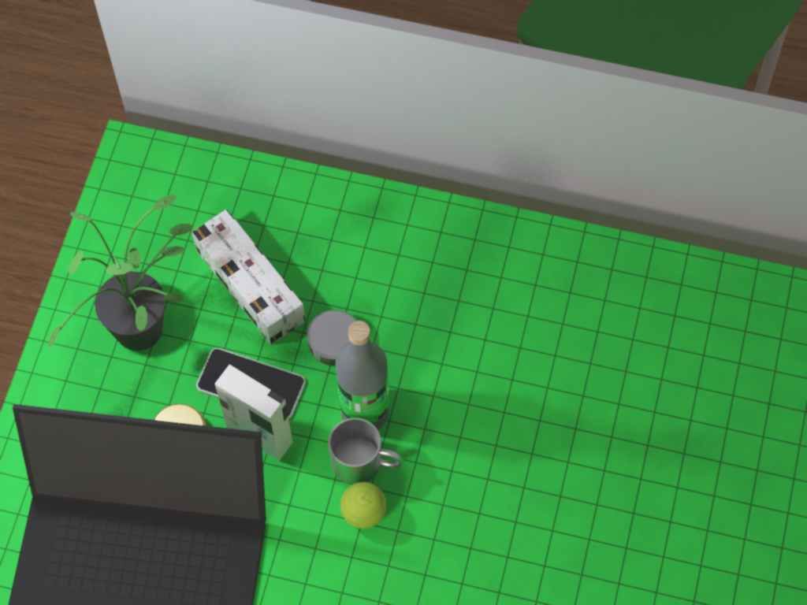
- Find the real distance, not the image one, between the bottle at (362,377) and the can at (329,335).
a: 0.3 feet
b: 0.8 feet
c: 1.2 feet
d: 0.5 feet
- b
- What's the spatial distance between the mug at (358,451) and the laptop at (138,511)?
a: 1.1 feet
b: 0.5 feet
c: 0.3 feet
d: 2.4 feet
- a
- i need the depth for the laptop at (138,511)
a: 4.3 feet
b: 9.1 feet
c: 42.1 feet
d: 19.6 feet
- b
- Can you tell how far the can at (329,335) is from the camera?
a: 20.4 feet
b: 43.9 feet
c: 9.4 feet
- c
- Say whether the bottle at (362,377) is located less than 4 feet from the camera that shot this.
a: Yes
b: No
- b
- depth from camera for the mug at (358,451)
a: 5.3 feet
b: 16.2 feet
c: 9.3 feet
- c
